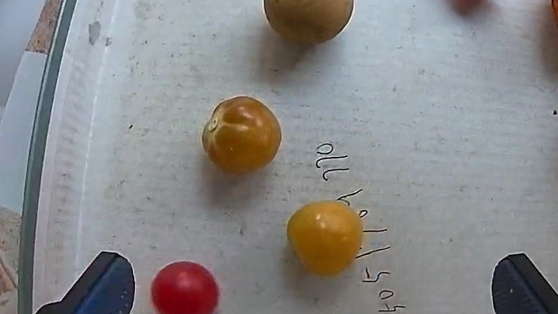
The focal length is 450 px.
Kindly provide the distance between the red tomato at (184, 290) and the white tray at (448, 115). Measure in inches. Number only.
4.0

Is the yellow cherry tomato at (322, 231) more than 2 inches in width? Write 1 for yes and 0 for no.
0

Can you tell how far the white tray at (448, 115) is from the camera? Measure in inches. Number only.
5.8

